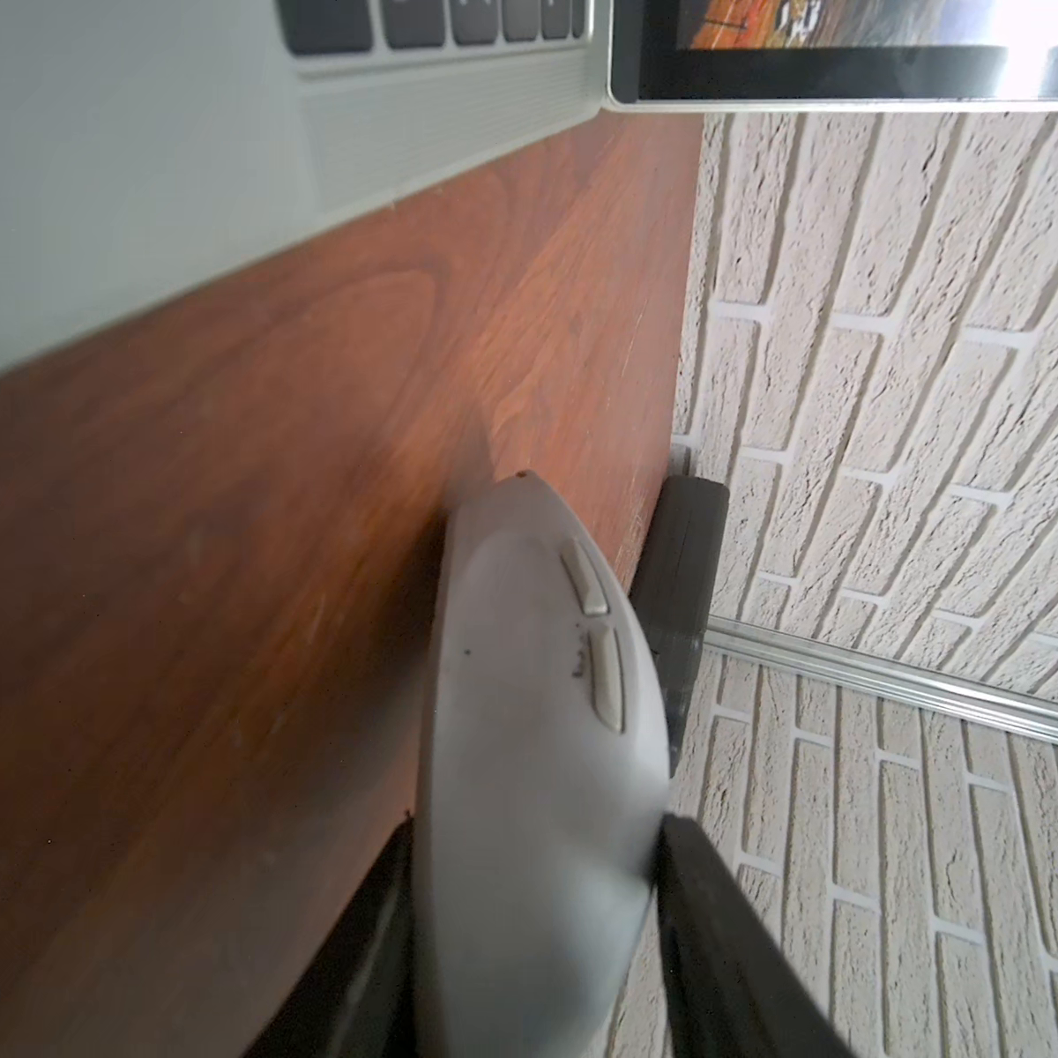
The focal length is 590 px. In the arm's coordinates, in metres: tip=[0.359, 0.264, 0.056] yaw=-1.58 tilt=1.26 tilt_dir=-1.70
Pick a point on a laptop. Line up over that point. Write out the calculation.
Laptop: at (6, 167)
Going straight down, the gripper lands at: (303, 768)
Gap right in the image ≈ -0.014 m
Gap up in the image ≈ 0.091 m
Image right, in the arm's axes = (cos(yaw), sin(yaw)) = (cos(-1.58), sin(-1.58)) = (-0.009, -1.000)
Image up, in the arm's axes = (-sin(yaw), cos(yaw)) = (1.000, -0.009)
Move = gap right × image right + gap up × image up = -0.014 × (-0.009, -1.000) + 0.091 × (1.000, -0.009) = (0.091, 0.013) m
Goal = tip + move = (0.359, 0.264) + (0.091, 0.013) = (0.450, 0.277) m
Length of the move = √(0.091² + 0.013²) = 0.092 m
Lined up before moving (within 0.02 m)? 0.092 ≥ 0.02, so no
